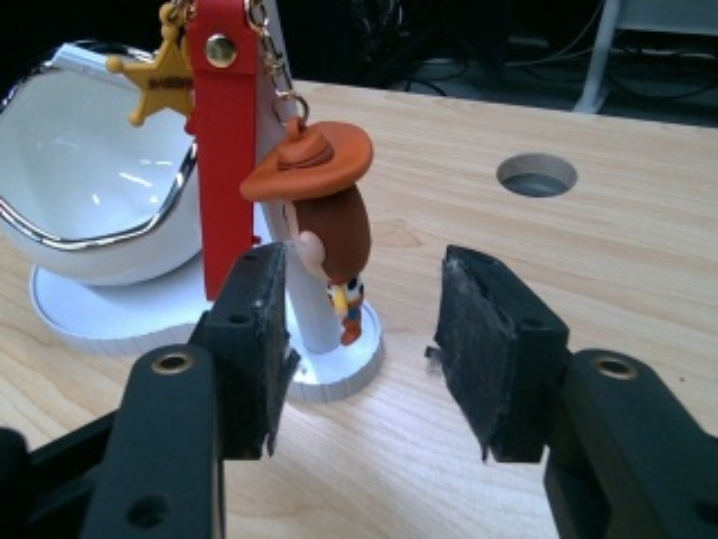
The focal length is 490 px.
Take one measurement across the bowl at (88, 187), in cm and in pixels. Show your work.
Actual span ≈ 13.1 cm
Edge pixels: (4, 101), (188, 259)
Apparent span = √((188 - 4)² + (259 - 101)²) = 243 px
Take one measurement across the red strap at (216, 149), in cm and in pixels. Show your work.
Actual span ≈ 1.6 cm
Edge pixels: (197, 151), (253, 146)
Apparent span = √((253 - 197)² + (151 - 146)²) = 56 px
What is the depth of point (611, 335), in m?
0.230
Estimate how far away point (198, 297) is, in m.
0.274
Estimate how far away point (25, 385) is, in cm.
26.8
